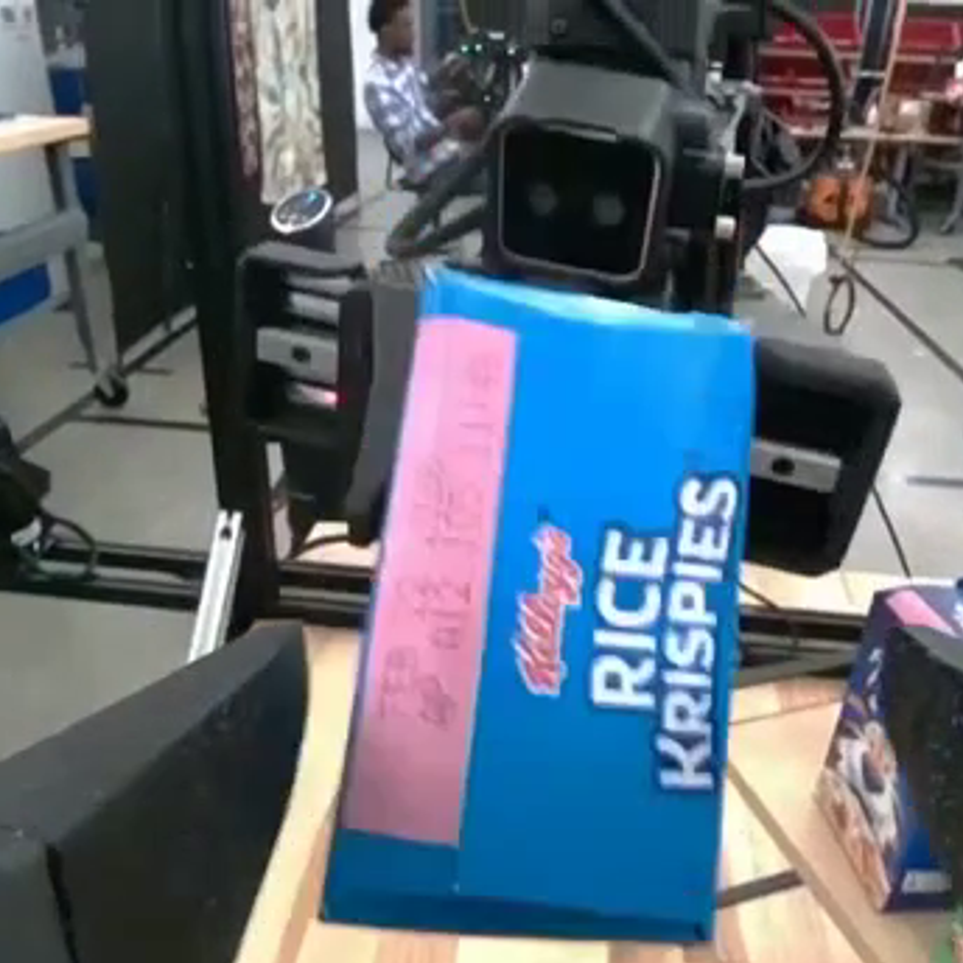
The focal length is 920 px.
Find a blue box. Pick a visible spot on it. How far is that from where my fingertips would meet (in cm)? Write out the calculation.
Where the fingertips would meet: pixel (599, 663), depth ≈ 10.9 cm
Blue box: pixel (538, 740), depth ≈ 10.0 cm
Forward = object depth - fingertip depth = 10.0 - 10.9 = -0.9 cm
Right of the fingertips ≈ -0.7 cm
Down from the fingertips ≈ 0.7 cm
Straight-line distance = sqrt(forward^2 + right^2 + down^2) = sqrt((-0.9)^2 + (-0.7)^2 + 0.7^2) = 1.3 cm
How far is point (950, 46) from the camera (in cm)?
504.9
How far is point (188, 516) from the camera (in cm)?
257.0
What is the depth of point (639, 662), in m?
0.102
